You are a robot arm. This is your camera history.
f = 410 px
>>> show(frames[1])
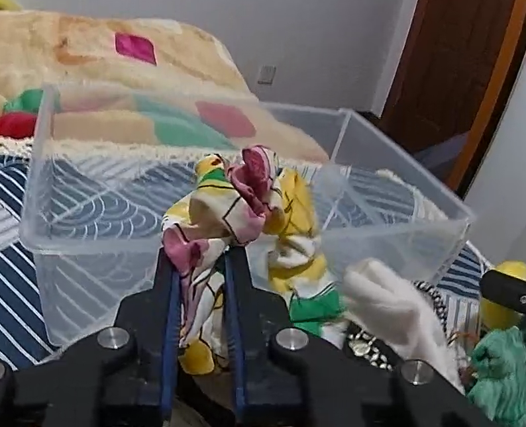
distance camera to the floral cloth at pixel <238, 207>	12.0 cm
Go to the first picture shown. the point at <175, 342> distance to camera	8.4 cm
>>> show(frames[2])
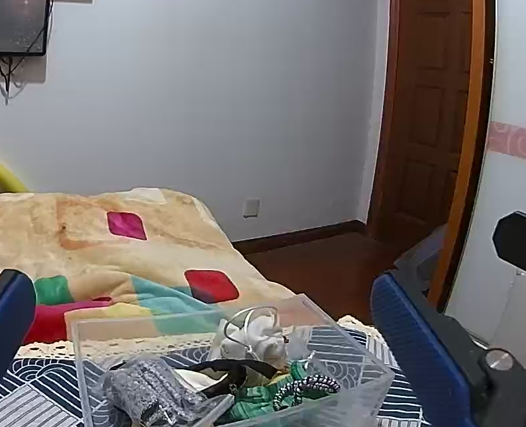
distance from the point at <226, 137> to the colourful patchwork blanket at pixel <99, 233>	115.9 cm
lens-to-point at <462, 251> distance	138.6 cm
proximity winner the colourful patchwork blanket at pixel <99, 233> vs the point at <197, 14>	The colourful patchwork blanket at pixel <99, 233>
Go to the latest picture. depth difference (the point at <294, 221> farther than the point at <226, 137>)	44.5 cm
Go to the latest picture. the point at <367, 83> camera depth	231.7 cm
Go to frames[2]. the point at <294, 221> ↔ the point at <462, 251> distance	108.9 cm
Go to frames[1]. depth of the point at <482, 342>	16.3 cm
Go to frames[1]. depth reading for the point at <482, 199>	128.3 cm
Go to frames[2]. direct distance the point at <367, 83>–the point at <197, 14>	117.7 cm
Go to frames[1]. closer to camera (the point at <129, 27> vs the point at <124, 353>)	The point at <124, 353>
